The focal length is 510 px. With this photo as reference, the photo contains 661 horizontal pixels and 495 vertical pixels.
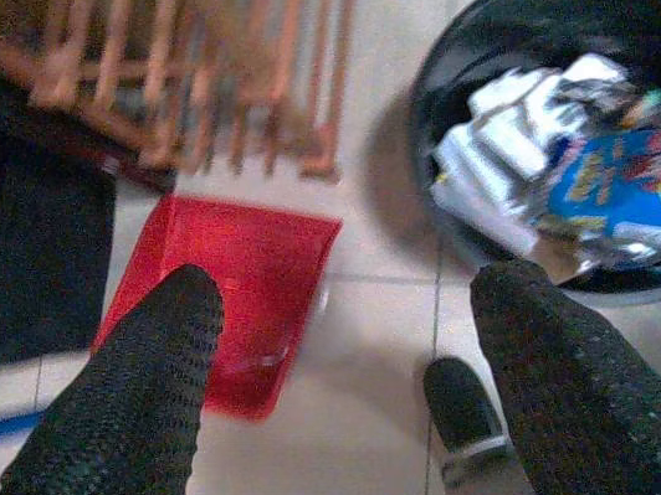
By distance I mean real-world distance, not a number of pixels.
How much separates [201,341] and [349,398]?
57.9 cm

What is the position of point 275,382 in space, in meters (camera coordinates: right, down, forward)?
(-0.068, 0.166, 0.615)

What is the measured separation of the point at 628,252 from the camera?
0.40m

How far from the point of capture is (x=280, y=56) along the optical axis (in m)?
0.42

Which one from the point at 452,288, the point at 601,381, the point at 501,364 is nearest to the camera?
the point at 601,381

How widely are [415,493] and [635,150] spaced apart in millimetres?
442

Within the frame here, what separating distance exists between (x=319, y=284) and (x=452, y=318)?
172 millimetres

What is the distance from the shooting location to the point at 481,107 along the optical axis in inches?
18.71

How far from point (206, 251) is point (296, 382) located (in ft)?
0.72

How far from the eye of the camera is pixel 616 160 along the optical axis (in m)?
0.40

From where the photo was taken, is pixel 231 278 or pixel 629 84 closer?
pixel 629 84

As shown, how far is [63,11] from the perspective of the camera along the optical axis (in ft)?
1.39

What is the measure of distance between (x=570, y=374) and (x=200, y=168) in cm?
70.0

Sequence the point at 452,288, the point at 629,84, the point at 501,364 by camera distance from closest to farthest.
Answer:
the point at 501,364
the point at 629,84
the point at 452,288

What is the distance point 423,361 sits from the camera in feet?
2.05

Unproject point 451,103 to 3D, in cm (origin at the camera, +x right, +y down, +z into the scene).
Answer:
(11.6, -13.8, 49.4)

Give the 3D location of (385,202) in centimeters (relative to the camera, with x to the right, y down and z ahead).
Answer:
(7.0, -5.6, 65.6)

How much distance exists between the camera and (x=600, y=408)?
63 mm

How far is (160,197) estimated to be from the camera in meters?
0.74

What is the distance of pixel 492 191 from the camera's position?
1.515 feet

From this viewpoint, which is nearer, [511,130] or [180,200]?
[511,130]

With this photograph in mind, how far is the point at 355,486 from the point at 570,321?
614 mm
